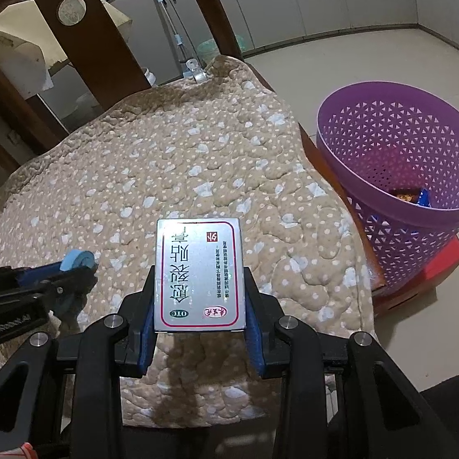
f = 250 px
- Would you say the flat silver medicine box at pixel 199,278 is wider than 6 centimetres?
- Nope
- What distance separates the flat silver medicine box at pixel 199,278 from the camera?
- Around 9.4 centimetres
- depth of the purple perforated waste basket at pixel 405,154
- Around 27.8 centimetres
